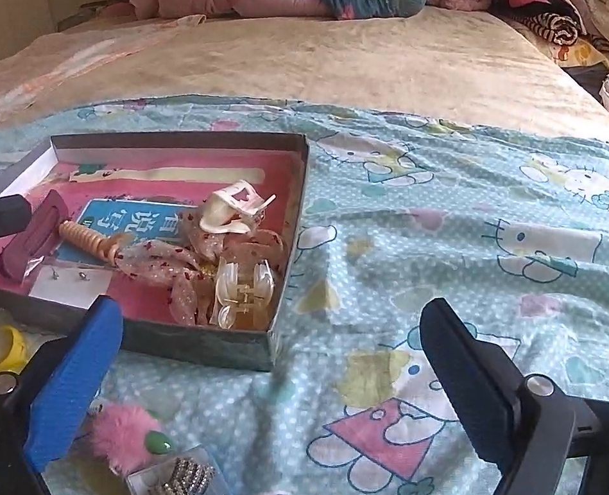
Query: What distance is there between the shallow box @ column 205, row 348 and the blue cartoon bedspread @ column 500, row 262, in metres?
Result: 0.205 m.
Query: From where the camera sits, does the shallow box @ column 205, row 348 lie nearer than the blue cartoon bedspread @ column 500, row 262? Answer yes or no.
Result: Yes.
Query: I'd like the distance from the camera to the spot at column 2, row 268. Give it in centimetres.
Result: 24.4 cm.
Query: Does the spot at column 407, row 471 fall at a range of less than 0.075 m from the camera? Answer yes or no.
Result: No.
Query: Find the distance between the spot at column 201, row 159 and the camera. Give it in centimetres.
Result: 38.2 cm.
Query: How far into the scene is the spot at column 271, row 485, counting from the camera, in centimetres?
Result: 16.8 cm.
